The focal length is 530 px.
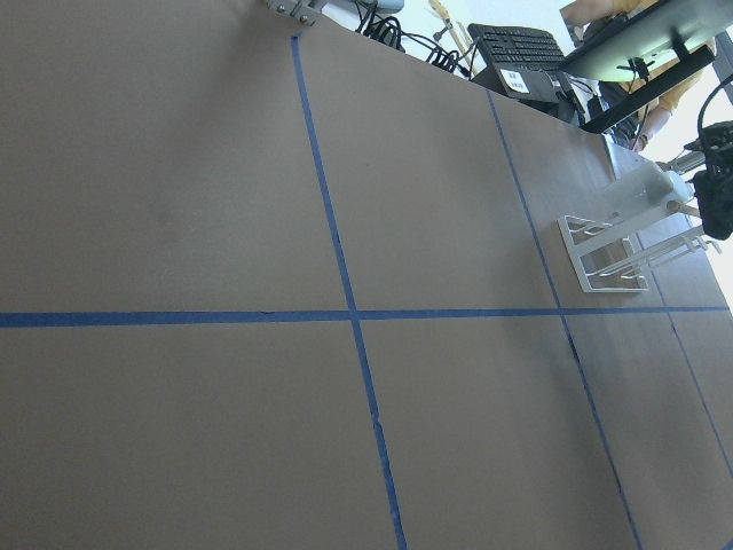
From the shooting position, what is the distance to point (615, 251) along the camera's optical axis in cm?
99.1

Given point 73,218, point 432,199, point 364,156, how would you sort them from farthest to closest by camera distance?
point 432,199 → point 364,156 → point 73,218

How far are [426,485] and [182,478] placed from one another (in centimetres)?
23.5

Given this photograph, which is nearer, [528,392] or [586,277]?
[528,392]

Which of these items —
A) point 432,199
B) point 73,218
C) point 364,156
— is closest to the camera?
point 73,218

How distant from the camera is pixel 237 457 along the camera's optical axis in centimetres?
40.0

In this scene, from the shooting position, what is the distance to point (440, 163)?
2.385 feet

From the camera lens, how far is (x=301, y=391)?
0.46 meters

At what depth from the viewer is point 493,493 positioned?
0.55 meters

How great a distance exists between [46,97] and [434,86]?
54.0 cm

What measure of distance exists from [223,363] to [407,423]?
19.4 cm

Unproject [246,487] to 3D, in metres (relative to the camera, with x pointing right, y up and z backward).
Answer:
(-0.089, -0.156, -0.396)

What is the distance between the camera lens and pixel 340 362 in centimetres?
49.3

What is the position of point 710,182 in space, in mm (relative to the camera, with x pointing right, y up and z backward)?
(409, 114, -632)

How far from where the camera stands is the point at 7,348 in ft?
1.09

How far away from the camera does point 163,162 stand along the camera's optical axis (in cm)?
45.5

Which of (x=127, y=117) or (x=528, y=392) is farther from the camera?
(x=528, y=392)

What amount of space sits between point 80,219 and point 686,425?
3.159 ft

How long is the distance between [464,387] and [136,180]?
38.9cm

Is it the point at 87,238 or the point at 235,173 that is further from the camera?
the point at 235,173

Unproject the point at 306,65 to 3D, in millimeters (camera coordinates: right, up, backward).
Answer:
(-71, 249, -624)

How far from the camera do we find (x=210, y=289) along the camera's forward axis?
438mm

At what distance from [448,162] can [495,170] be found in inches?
4.49
